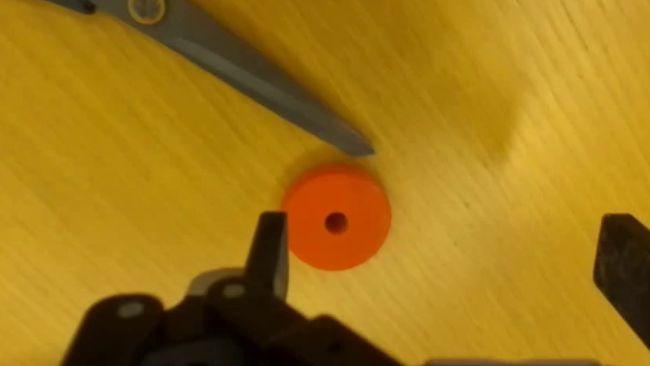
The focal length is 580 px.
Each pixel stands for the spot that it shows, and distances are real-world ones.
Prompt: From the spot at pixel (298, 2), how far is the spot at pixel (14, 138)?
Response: ~0.101 m

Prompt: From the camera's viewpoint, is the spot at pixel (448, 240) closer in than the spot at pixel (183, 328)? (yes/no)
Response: No

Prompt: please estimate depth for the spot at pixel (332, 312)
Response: ~0.218 m

